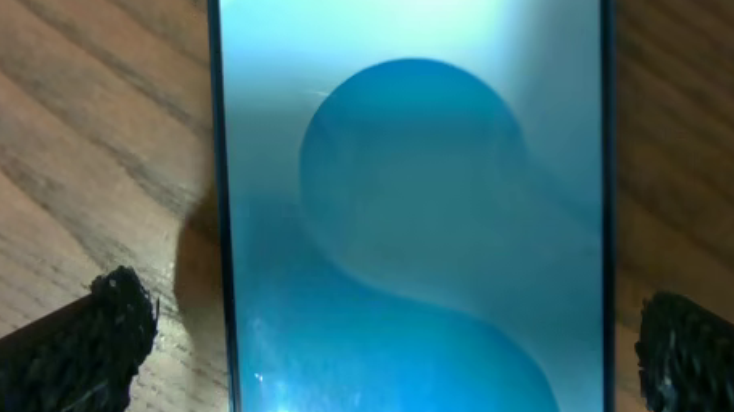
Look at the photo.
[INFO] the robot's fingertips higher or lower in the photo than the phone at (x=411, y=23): Lower.
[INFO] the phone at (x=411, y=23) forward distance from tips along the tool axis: 2.4 cm.
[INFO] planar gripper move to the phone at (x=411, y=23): 0.4 cm to the right, then 4.8 cm up.
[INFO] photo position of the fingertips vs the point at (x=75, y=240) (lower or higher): Lower.
